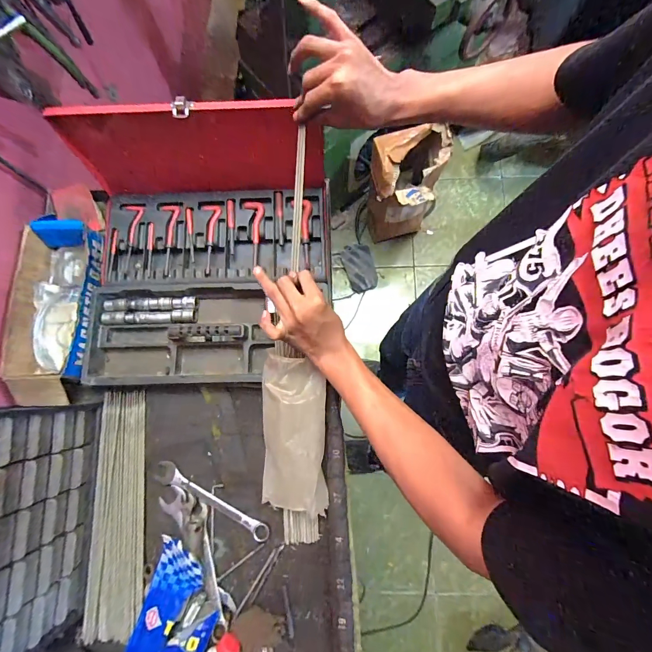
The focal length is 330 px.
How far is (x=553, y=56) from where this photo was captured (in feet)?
1.102

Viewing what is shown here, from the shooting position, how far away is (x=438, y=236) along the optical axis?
4.470 feet

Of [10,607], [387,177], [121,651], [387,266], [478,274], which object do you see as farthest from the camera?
[387,266]

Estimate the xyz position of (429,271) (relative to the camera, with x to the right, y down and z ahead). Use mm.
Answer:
(415, -220, 1336)

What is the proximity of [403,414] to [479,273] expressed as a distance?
175 millimetres

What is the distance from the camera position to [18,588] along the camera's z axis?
381 mm

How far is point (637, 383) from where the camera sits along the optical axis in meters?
0.158

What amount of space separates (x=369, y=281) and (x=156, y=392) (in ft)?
3.110

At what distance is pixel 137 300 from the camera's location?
55.0 cm

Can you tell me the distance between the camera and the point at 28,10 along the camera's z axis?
0.439 metres

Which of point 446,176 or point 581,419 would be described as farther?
point 446,176

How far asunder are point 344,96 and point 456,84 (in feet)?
0.405

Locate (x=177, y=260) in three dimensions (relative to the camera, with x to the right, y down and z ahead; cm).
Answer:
(-25.5, -11.3, 56.8)

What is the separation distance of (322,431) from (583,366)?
0.342m

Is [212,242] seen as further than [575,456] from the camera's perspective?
Yes

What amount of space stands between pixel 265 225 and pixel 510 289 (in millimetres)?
420

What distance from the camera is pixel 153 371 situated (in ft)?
1.799

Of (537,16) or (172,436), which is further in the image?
(537,16)

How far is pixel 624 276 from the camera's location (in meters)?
0.177

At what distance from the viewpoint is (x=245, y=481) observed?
51.6 centimetres

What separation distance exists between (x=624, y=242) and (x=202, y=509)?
0.572 m

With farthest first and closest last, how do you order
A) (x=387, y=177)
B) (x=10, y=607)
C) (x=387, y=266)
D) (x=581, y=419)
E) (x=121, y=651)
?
(x=387, y=266)
(x=387, y=177)
(x=121, y=651)
(x=10, y=607)
(x=581, y=419)

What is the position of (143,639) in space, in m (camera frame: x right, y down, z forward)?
(-0.243, 0.416, 0.441)
